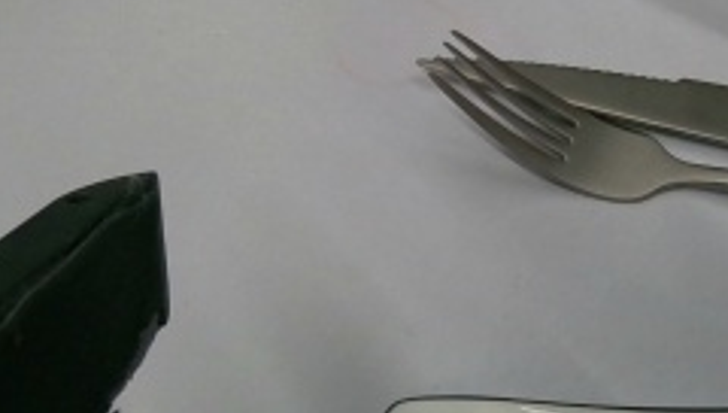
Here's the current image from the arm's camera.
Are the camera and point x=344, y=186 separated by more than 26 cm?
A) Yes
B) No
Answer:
B
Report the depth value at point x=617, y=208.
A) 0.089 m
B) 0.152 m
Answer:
B
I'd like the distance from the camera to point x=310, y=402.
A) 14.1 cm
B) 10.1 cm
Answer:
A
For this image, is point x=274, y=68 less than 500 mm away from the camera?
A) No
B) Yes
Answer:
B
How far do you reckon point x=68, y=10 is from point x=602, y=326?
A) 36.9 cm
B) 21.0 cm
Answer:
B
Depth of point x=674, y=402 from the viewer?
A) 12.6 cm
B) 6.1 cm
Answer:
A
